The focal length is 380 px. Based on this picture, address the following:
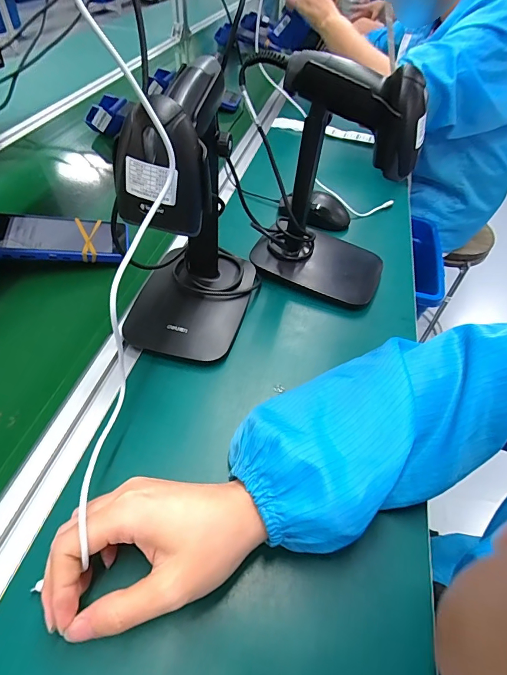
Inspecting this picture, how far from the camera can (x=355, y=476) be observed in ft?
0.869

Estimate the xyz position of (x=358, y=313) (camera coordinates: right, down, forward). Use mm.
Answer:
(129, -30, 472)

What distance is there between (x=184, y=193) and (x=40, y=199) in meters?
0.829

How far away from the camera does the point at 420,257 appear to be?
0.979m

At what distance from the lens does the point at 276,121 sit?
2.882 feet

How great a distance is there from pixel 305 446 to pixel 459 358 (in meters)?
0.166

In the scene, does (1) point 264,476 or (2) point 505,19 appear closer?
(1) point 264,476

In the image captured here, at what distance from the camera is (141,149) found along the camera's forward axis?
0.262 meters

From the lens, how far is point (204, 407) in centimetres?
37.4

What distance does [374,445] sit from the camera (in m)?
0.284

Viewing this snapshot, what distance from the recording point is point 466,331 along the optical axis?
0.345 metres

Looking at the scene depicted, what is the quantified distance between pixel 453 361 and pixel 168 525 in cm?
26.5

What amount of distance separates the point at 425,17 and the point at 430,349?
1.060m

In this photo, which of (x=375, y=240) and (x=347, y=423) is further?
(x=375, y=240)

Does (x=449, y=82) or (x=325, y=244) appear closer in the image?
(x=325, y=244)

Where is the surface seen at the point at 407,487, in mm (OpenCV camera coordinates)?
(125, 122, 311)

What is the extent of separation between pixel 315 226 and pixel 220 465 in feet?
1.334

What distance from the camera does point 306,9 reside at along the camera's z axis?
0.799m

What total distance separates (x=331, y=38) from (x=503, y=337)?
0.832 metres

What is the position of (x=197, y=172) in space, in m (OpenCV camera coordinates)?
(-0.040, -0.119, 0.275)

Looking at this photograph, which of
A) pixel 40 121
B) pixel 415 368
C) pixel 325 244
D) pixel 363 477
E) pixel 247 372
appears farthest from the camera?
pixel 40 121

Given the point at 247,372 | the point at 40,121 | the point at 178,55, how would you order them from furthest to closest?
the point at 178,55 → the point at 40,121 → the point at 247,372

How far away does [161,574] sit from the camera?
0.231 meters
